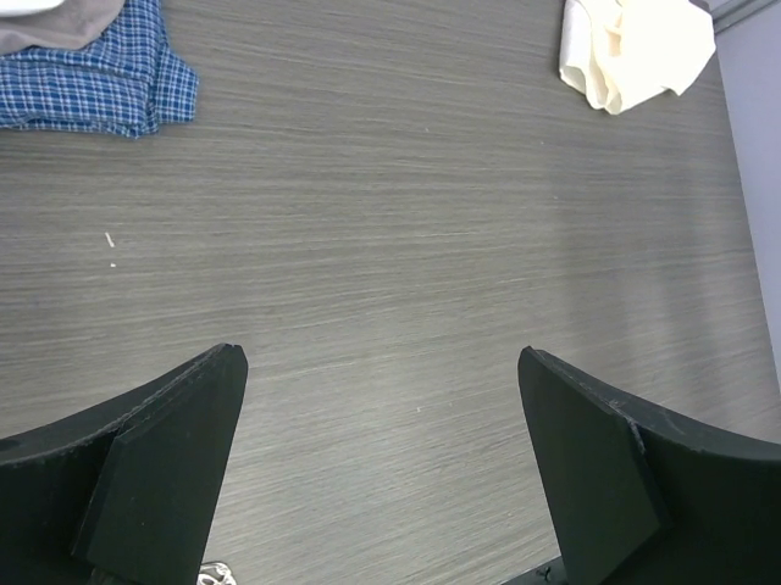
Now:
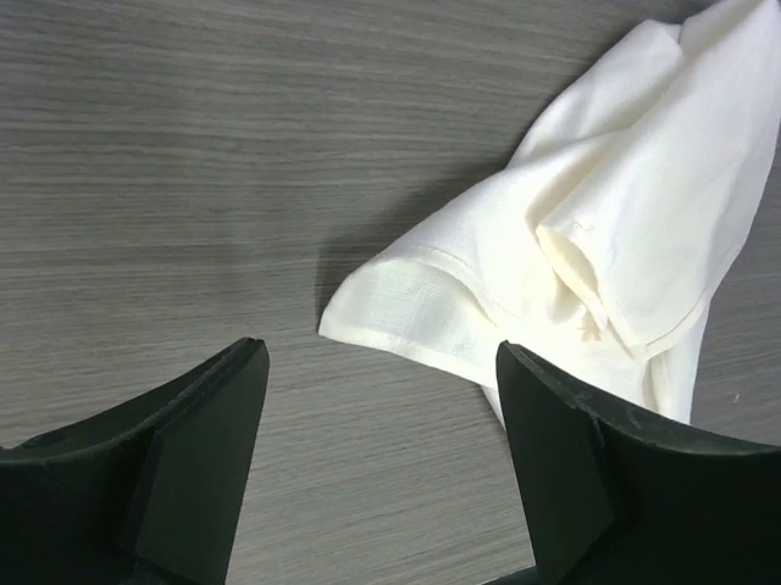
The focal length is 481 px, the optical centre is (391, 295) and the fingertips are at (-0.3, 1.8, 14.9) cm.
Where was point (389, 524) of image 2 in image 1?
[394, 547]
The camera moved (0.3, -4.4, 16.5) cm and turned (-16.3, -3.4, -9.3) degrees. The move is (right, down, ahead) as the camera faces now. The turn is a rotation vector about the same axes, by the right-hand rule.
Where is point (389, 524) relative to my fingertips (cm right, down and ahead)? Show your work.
In image 1: (394, 547)
Lens distortion: small
Corrected for the turn = (394, 547) rotated by (16.3, 3.4, 9.3) degrees = (395, 392)
Disparity in y = 392 − 524 = -132 px
Pixels from centre = 392 − 295 = 97 px
Depth = (focal length × move down − pixels from centre × move ahead) / disparity = (481 × (-4.4) − 97 × 16.5) / (-132) = (-2116.4 − 1600.5) / (-132) = -3716.9 / (-132) = 28.2 cm
Right of the camera ≈ -0.1 cm
Down from the camera ≈ 13.6 cm
From the fingertips = (right, down, depth) − fingertips = (-0.1, 13.6, 28.2) − (-0.3, 1.8, 14.9) = (0.2, 11.8, 13.3) cm
Between the fingers? no
